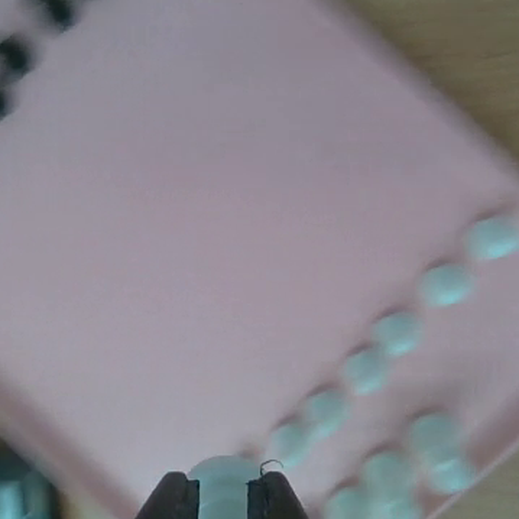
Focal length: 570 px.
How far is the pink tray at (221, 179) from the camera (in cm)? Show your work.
True size ≈ 22.8 cm
Edges: (17, 442), (380, 40)
Size in the image = √((380 − 17)² + (442 − 40)²) = 542 px
Distance = focal length × true size / size in the image = 570 × 22.8 / 542 = 24.0 cm
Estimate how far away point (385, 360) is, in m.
0.23
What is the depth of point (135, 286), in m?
0.24
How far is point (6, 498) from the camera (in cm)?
26.0
